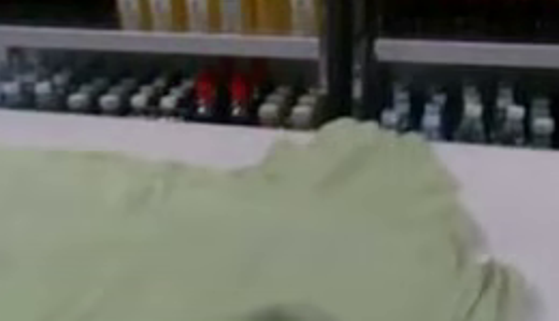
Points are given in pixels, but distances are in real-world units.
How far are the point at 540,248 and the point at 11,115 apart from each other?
1.873 feet

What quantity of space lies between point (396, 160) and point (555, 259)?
18.9cm

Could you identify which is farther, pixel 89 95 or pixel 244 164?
pixel 89 95

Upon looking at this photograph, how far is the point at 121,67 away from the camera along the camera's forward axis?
5.931 ft

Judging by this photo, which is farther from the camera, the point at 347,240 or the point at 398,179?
the point at 398,179

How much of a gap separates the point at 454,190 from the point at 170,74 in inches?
48.94

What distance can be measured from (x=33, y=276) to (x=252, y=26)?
3.469 feet

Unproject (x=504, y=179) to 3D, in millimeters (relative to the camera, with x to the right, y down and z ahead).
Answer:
(195, 17, 607)

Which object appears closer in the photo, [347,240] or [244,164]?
[347,240]

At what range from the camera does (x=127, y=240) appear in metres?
0.528

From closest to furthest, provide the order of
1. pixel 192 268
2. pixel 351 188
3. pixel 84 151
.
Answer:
pixel 192 268
pixel 351 188
pixel 84 151

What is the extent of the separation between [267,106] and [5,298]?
1.084m

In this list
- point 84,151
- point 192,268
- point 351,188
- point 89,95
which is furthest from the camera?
point 89,95

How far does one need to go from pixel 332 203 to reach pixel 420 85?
1093 millimetres

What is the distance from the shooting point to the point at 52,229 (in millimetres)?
546

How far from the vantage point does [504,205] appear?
22.21 inches

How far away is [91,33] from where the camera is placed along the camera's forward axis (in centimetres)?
151.2

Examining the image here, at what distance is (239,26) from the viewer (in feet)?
4.819

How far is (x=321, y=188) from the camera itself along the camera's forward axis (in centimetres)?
59.9

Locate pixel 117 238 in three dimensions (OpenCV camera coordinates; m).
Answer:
(-0.120, 0.058, 0.532)

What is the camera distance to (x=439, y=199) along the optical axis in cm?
56.3

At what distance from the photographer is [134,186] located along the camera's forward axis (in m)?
0.605

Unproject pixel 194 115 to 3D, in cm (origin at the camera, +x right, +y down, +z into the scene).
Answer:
(-18.2, -9.5, 156.8)
